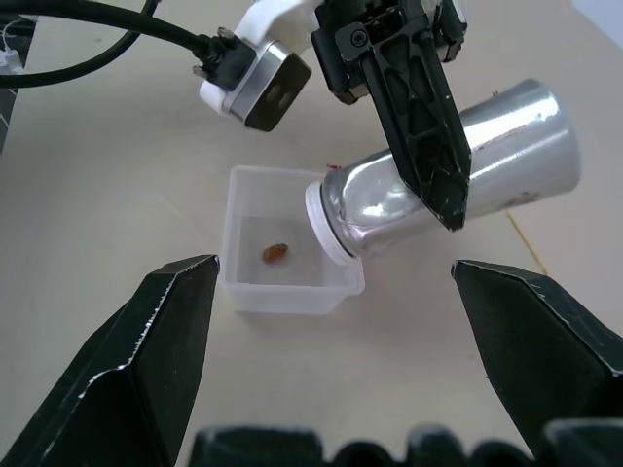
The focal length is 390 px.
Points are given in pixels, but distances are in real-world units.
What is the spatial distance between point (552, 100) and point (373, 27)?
84mm

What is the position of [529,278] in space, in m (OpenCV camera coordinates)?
(0.044, 0.009, 0.076)

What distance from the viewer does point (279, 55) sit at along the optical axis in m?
0.171

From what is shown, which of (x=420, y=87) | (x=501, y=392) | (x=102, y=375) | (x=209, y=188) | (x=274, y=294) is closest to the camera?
(x=102, y=375)

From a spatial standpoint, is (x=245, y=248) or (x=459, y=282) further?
(x=245, y=248)

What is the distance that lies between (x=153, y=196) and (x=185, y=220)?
0.104 ft

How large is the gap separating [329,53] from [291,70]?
24 mm

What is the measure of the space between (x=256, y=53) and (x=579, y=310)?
158 millimetres

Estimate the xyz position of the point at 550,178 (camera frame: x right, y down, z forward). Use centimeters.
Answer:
(10.9, -2.4, 16.9)

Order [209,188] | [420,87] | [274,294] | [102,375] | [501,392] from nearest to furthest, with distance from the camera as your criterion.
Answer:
[102,375] → [501,392] → [420,87] → [274,294] → [209,188]

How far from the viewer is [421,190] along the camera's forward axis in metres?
0.160

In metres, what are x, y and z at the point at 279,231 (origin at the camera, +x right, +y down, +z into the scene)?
(-0.019, -0.001, 0.276)

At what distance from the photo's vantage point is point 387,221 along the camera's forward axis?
180mm

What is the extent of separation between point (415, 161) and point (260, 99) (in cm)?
7.7

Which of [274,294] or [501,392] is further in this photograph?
[274,294]

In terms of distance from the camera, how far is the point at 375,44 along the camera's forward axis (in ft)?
0.491

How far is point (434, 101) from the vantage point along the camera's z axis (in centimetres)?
14.6

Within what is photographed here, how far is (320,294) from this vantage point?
0.724 feet

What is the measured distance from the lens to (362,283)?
8.71 inches

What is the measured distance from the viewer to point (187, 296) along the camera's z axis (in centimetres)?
7.8

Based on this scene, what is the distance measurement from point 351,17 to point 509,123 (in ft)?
0.263

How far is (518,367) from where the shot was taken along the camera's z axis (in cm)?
7.6

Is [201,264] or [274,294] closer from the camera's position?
[201,264]
